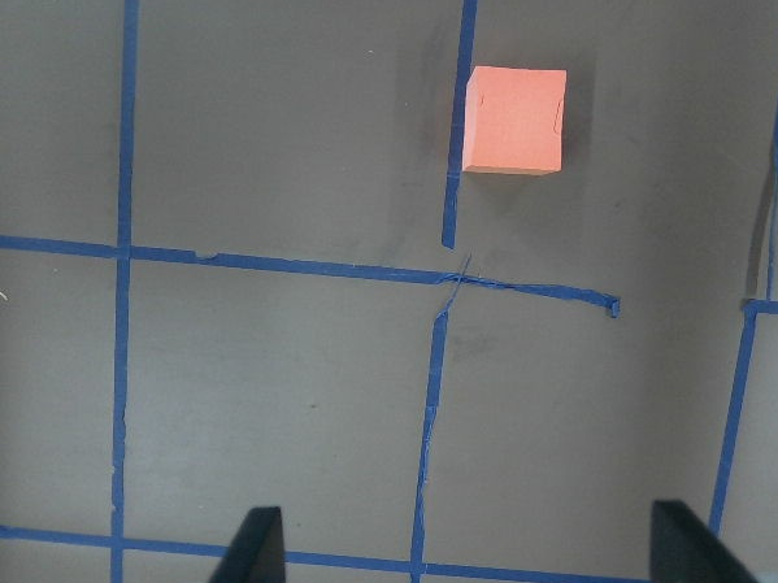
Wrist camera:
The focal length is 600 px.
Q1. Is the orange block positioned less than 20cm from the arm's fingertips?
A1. Nope.

